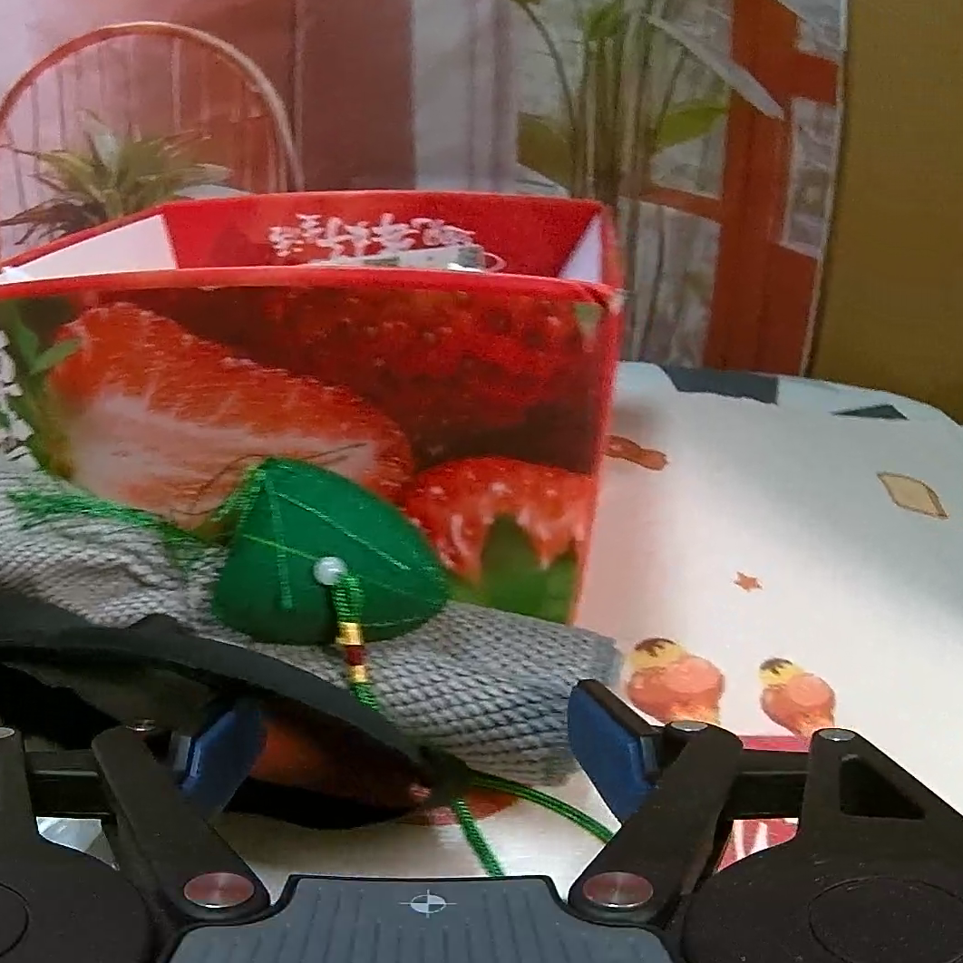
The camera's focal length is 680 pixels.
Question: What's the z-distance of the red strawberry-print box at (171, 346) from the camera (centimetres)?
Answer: 22.3cm.

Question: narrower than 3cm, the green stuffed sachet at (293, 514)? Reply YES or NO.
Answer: NO.

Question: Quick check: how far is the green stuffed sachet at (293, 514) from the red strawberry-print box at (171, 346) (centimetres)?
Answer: 8.1cm.

